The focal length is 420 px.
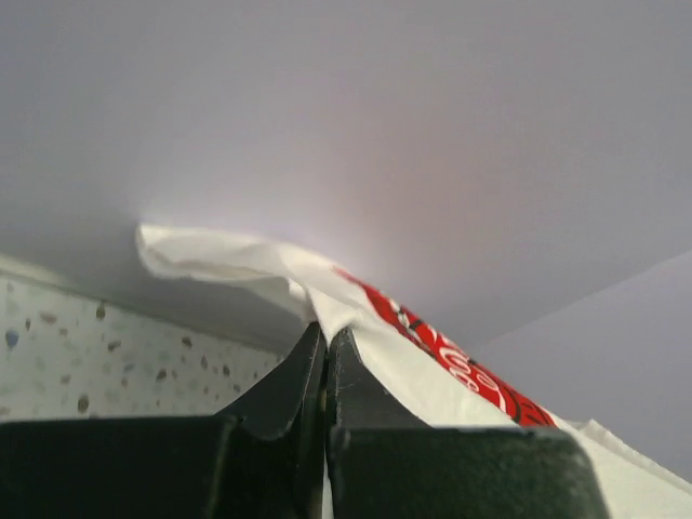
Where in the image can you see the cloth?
(433, 368)

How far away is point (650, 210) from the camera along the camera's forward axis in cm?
66.7

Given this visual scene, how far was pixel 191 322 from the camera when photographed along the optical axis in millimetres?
656

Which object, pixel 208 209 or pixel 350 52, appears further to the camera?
pixel 208 209

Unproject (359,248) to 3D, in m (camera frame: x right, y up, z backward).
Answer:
(0.009, 0.021, -0.608)

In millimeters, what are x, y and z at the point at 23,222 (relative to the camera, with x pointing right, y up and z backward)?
(-362, 45, -457)

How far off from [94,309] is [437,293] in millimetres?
534

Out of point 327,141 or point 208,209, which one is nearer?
point 327,141

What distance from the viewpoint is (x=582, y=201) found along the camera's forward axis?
0.612 meters

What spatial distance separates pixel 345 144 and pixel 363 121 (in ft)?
0.108

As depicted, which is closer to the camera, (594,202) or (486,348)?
(594,202)

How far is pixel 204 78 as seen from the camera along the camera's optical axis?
36.5 cm

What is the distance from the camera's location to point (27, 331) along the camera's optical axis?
18.35 inches

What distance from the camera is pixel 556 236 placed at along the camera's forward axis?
0.676 metres

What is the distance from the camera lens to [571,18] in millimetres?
380

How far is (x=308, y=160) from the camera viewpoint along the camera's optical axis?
46.0cm

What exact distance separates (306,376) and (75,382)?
50.7 centimetres

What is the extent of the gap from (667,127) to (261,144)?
49.2 cm
